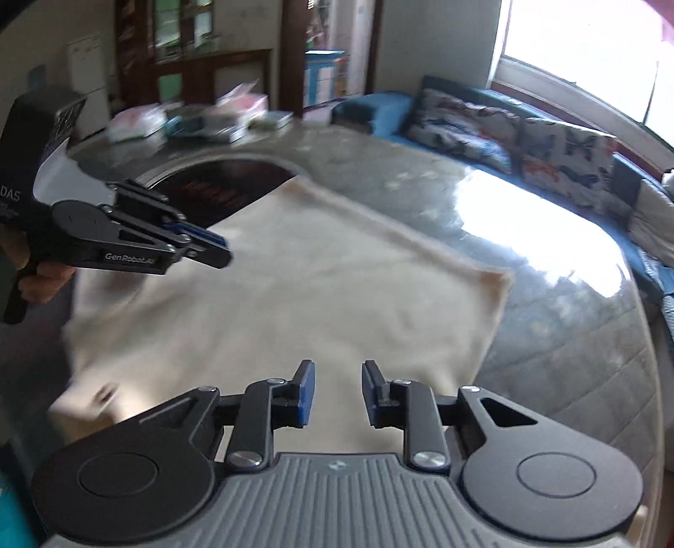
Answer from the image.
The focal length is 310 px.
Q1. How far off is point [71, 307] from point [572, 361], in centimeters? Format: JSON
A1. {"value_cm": 46.7}

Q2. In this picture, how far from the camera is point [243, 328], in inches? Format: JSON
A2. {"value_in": 8.6}

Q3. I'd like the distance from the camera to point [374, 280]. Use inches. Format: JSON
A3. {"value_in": 10.5}

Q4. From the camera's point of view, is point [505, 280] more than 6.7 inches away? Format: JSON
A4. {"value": true}

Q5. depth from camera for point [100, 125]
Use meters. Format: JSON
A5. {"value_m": 2.661}

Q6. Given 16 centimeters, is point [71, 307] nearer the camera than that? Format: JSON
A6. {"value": false}

